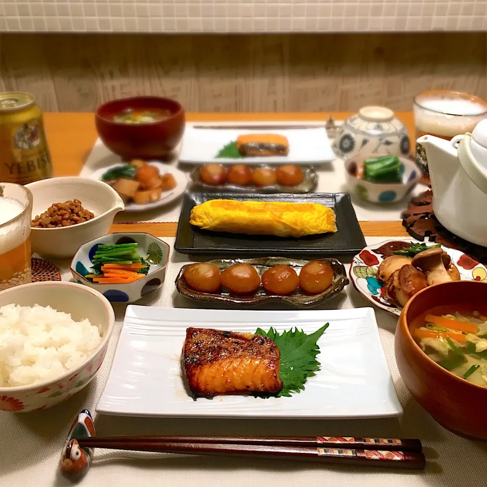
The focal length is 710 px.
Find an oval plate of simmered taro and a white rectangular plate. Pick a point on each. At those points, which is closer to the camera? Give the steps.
Oval plate of simmered taro: pixel (260, 290), depth ~ 65.9 cm
White rectangular plate: pixel (322, 391), depth ~ 54.7 cm
Depths: 54.7 < 65.9
Closer: white rectangular plate
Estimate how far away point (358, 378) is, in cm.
55.6
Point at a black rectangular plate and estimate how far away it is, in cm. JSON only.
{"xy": [271, 243], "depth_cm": 73.2}
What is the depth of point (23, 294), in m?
0.57
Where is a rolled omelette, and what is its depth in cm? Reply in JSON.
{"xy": [264, 217], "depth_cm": 73.4}
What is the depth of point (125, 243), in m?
0.68
